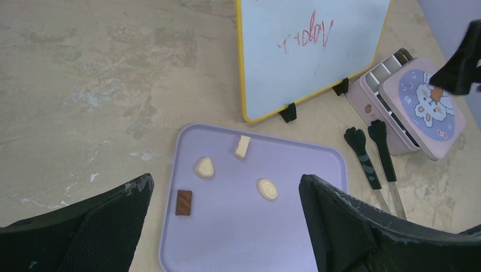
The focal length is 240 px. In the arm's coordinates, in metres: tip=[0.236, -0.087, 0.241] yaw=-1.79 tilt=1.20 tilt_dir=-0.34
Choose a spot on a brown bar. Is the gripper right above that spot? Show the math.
Brown bar: pixel (184, 195)
Spot straight below the gripper: (191, 207)
Error right in the image ≈ -0.012 m
Error up in the image ≈ 0.016 m
Image right, in the arm's axes = (cos(yaw), sin(yaw)) = (cos(-1.79), sin(-1.79)) = (-0.217, -0.976)
Image up, in the arm's axes = (-sin(yaw), cos(yaw)) = (0.976, -0.217)
Move = error right × image right + error up × image up = -0.012 × (-0.217, -0.976) + 0.016 × (0.976, -0.217) = (0.018, 0.008) m
Goal = tip + move = (0.236, -0.087) + (0.018, 0.008) = (0.254, -0.079) m
Length of the move = √(0.018² + 0.008²) = 0.01970 m
Lined up (within 0.02 m)? 0.01970 < 0.02, so yes
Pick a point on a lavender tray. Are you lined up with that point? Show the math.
Lavender tray: pixel (243, 233)
Spot straight below the gripper: (191, 207)
Error right in the image ≈ 0.080 m
Error up in the image ≈ -0.036 m
Image right, in the arm's axes = (cos(yaw), sin(yaw)) = (cos(-1.79), sin(-1.79)) = (-0.217, -0.976)
Image up, in the arm's axes = (-sin(yaw), cos(yaw)) = (0.976, -0.217)
Move = error right × image right + error up × image up = 0.080 × (-0.217, -0.976) + (-0.036) × (0.976, -0.217) = (-0.052, -0.070) m
Goal = tip + move = (0.236, -0.087) + (-0.052, -0.070) = (0.184, -0.157) m
Length of the move = √((-0.052)² + (-0.070)²) = 0.087 m
Lined up (within 0.02 m)? 0.087 ≥ 0.02, so no
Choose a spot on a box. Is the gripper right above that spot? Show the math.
Box: pixel (391, 96)
Spot straight below the gripper: (191, 207)
Error right in the image ≈ 0.359 m
Error up in the image ≈ 0.212 m
Image right, in the arm's axes = (cos(yaw), sin(yaw)) = (cos(-1.79), sin(-1.79)) = (-0.217, -0.976)
Image up, in the arm's axes = (-sin(yaw), cos(yaw)) = (0.976, -0.217)
Move = error right × image right + error up × image up = 0.359 × (-0.217, -0.976) + 0.212 × (0.976, -0.217) = (0.129, -0.396) m
Goal = tip + move = (0.236, -0.087) + (0.129, -0.396) = (0.365, -0.483) m
Length of the move = √(0.129² + (-0.396)²) = 0.416 m
Lined up (within 0.02 m)? 0.416 ≥ 0.02, so no
